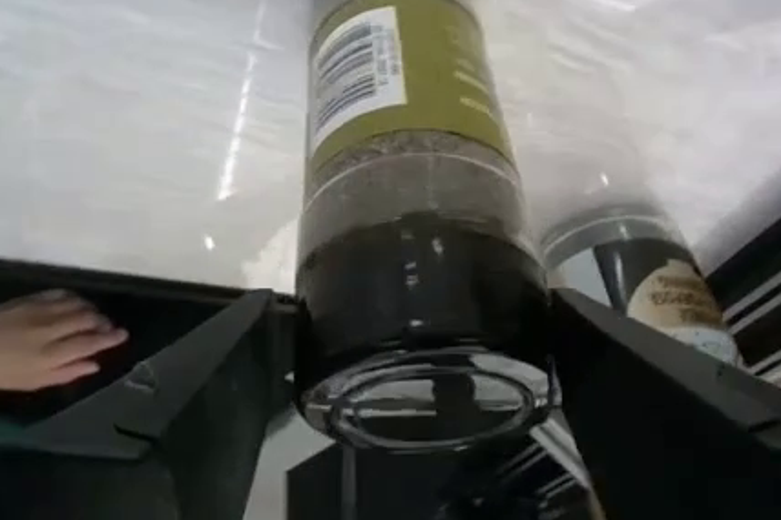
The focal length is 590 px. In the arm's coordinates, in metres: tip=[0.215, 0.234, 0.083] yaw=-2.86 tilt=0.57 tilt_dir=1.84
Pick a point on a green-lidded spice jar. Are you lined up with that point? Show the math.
Green-lidded spice jar: pixel (422, 365)
Where the gripper would land: (428, 321)
Error right in the image ~ -0.003 m
Error up in the image ~ 0.014 m, after correcting for the viewing angle (in raw pixels, the point is below the landing spot)
Image right, in the arm's axes = (cos(yaw), sin(yaw)) = (cos(-2.86), sin(-2.86)) = (-0.961, -0.278)
Image up, in the arm's axes = (-sin(yaw), cos(yaw)) = (0.278, -0.961)
Move = error right * image right + error up * image up = -0.003 * (-0.961, -0.278) + 0.014 * (0.278, -0.961) = (0.007, -0.013) m
New position = tip + move = (0.215, 0.234) + (0.007, -0.013) = (0.222, 0.221) m
Distance to move = sqrt(0.007**2 + (-0.013)**2) = 0.015 m
Lined up (within 0.02 m)? 0.015 < 0.02, so yes
